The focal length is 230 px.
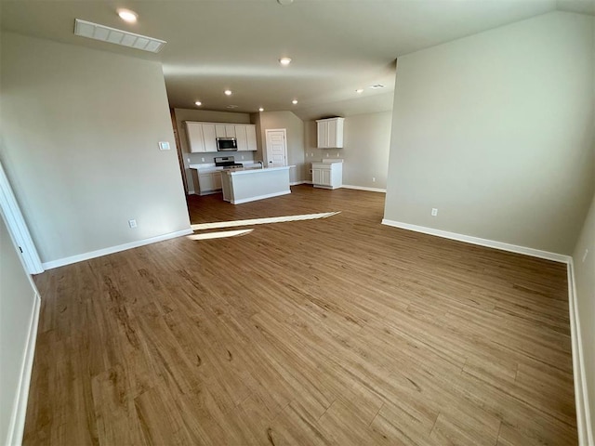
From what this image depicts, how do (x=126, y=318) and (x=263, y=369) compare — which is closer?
(x=263, y=369)

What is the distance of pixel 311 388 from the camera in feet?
4.46

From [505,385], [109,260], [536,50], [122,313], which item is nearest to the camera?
[505,385]

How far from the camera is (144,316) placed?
2.01 m

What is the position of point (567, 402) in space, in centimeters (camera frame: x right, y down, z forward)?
(146, 97, 124)

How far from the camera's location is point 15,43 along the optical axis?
239cm

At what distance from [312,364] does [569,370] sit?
158cm

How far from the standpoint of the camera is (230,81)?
429cm

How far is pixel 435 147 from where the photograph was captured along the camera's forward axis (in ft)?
10.8

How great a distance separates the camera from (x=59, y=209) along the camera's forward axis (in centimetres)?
289

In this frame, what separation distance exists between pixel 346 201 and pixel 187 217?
3859 millimetres

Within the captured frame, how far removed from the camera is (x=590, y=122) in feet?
7.55

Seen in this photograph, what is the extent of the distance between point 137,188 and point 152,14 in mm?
2174

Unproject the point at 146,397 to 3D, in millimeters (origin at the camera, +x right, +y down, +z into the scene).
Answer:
(-880, 1015, 1338)

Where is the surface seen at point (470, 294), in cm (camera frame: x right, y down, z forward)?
(163, 67, 216)

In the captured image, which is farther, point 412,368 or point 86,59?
point 86,59

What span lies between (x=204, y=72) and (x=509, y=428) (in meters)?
5.02

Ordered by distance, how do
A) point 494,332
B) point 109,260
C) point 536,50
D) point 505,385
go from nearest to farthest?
point 505,385, point 494,332, point 536,50, point 109,260

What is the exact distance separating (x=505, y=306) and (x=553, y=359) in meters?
0.54

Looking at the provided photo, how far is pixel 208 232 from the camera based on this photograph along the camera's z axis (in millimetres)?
4020

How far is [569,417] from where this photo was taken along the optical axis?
118cm

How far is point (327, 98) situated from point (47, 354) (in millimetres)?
6848
